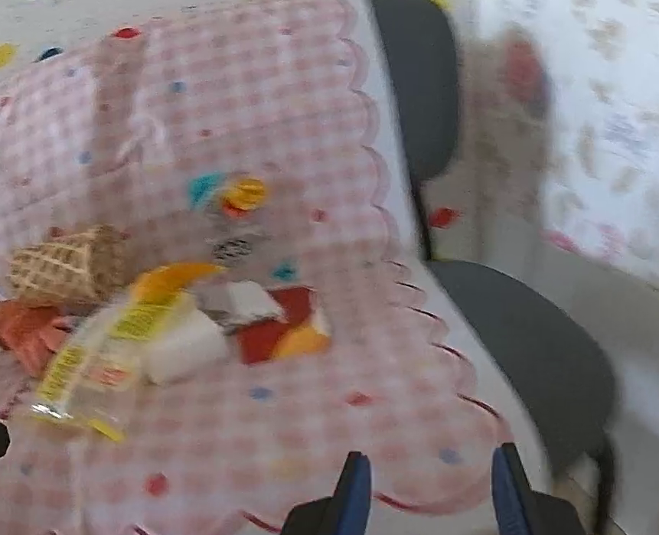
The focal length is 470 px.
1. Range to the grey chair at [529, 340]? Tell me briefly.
I'd estimate 340 mm.
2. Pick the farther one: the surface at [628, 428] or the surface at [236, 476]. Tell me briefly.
The surface at [628, 428] is farther.
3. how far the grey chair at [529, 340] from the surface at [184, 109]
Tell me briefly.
Just about 444 mm.
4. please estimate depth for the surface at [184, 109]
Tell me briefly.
517 mm.
